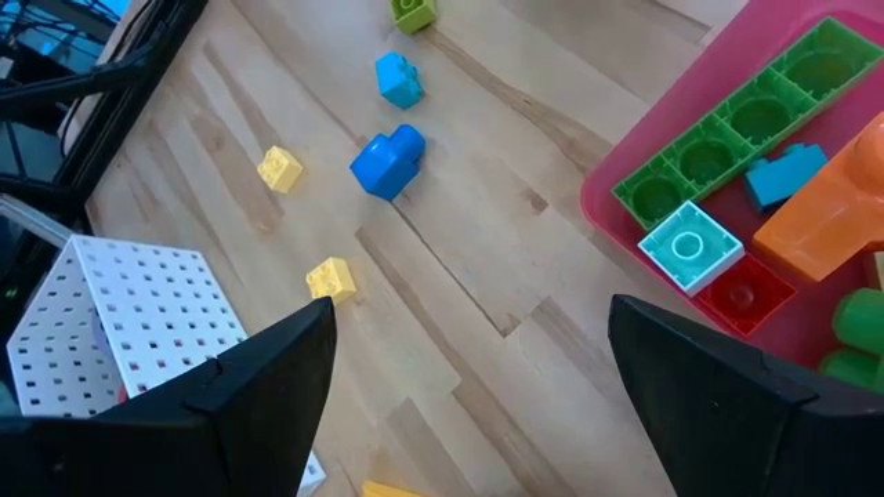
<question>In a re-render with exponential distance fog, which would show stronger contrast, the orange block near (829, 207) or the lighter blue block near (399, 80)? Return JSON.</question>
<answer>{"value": "the orange block"}</answer>
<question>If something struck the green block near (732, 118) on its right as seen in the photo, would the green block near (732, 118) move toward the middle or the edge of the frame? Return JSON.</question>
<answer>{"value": "the middle"}</answer>
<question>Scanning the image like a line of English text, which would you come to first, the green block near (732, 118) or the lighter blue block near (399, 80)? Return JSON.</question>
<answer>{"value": "the lighter blue block"}</answer>
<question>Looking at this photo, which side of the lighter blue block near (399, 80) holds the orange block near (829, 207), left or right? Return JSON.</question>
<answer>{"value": "right"}</answer>
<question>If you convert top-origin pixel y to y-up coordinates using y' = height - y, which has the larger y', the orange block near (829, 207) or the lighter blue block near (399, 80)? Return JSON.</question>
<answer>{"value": "the lighter blue block"}</answer>
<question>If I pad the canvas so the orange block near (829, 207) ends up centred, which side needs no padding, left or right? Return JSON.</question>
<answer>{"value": "left"}</answer>
